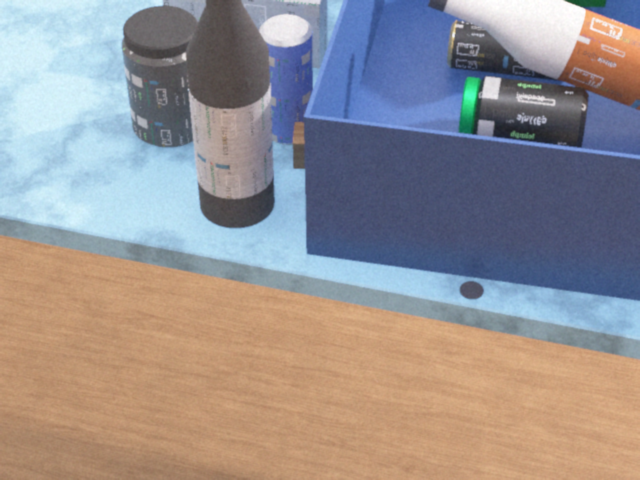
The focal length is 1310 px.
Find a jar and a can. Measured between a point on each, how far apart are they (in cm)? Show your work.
Jar: pixel (159, 74), depth ~ 131.3 cm
Can: pixel (288, 72), depth ~ 131.8 cm
Gap in the image plane ~ 12.9 cm
Depth gap = 131.8 - 131.3 = 0.5 cm
Total distance = sqrt(gap in the image plane**2 + depth gap**2) = sqrt(12.9**2 + 0.5**2) = 12.9 cm
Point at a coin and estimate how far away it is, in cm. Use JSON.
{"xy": [471, 290], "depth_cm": 123.3}
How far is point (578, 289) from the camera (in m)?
1.230
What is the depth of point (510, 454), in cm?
226.3
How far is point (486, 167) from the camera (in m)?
1.151
